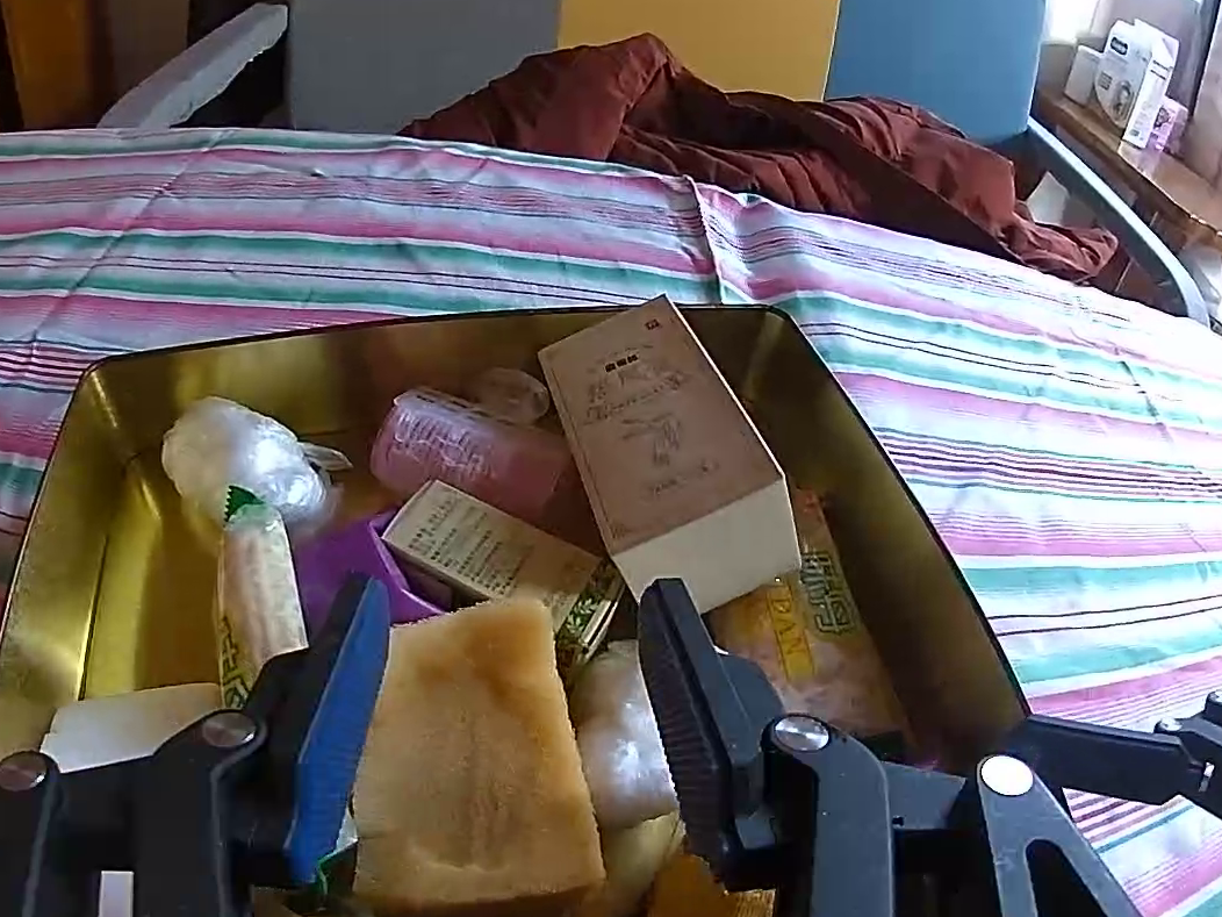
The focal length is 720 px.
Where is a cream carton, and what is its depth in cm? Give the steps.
Position in the image: (667, 453)
Edges: (584, 489), (755, 428)
Size in pixels = sqrt((755 - 584)^2 + (489 - 428)^2) = 182 px
True size ≈ 5.1 cm
Distance from the camera = focal length * true size / size in pixels = 720 * 5.1 / 182 = 20.2 cm
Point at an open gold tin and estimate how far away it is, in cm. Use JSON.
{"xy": [51, 546], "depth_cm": 18.9}
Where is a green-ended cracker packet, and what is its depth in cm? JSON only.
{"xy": [254, 593], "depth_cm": 17.0}
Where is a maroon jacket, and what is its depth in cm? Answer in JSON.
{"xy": [748, 128], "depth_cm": 56.3}
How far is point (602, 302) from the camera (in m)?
0.35
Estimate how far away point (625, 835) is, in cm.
14.7
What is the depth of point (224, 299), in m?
0.34
